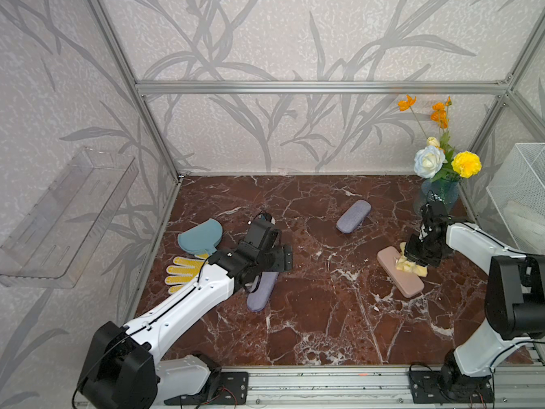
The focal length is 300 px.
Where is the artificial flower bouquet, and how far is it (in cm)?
(459, 166), 84.1 cm
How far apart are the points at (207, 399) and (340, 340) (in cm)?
35.8
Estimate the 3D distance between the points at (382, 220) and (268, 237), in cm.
57.3
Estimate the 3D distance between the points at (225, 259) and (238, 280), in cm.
5.0
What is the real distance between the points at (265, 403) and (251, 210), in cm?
60.8
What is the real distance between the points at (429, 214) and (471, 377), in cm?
37.5
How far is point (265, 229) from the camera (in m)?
0.63
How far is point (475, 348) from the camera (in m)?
0.60
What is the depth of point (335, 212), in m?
1.12
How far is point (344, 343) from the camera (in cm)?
82.5
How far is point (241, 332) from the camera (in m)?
0.84
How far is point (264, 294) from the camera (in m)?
0.88
